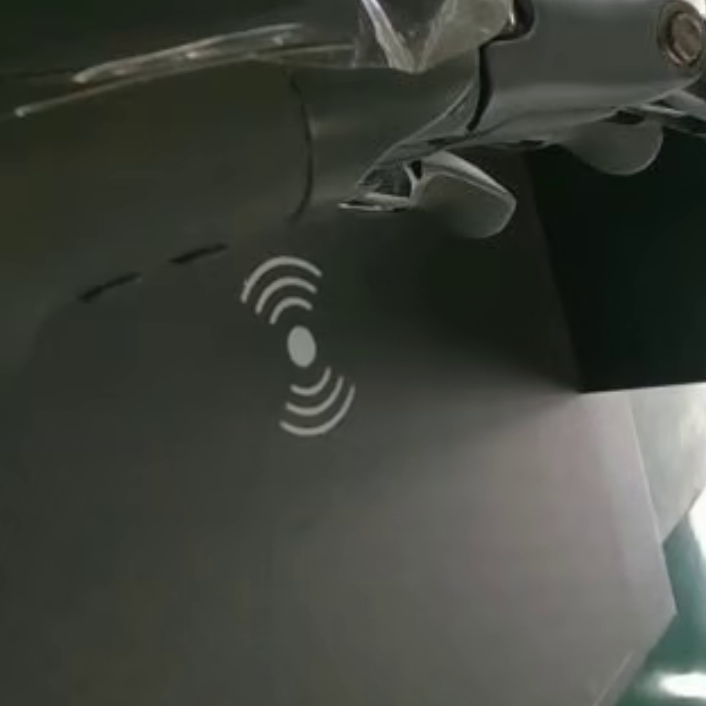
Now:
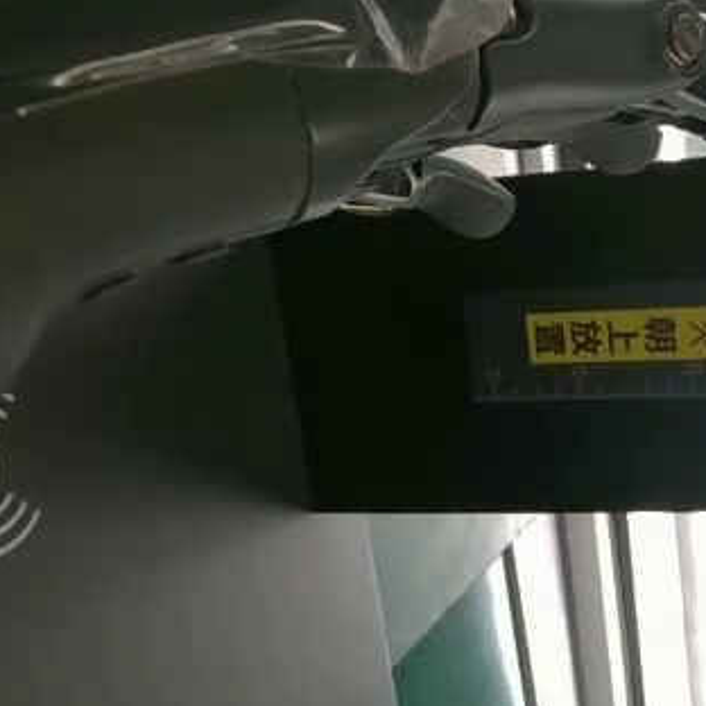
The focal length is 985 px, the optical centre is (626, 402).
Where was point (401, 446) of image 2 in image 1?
[669, 315]
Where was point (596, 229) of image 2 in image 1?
out of view
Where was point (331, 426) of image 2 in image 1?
[593, 302]
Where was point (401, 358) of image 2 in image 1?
[663, 221]
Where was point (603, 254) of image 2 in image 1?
out of view
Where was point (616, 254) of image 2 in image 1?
out of view
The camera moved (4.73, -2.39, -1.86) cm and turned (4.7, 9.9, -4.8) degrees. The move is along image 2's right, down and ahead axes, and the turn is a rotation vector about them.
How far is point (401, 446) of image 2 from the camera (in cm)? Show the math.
Same point in image 1: (669, 315)
Lens distortion: small
Without the rotation = (669, 315) rotated by (-4.7, -9.9, 4.8) degrees = (502, 393)
Shift in x = 502 - 401 = 101 px
Pixels from centre = 502 - 626 = -124 px
Depth = (focal length × move right - pixels from centre × move ahead) / shift = (985 × 4.73 - (-124) × (-1.86)) / 101 = (4659.05 - 230.64) / 101 = 4428.41 / 101 = 43.8 cm
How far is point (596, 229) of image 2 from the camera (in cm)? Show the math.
Same point in image 1: out of view, so can't triangulate
Depth ≈ 39.0 cm
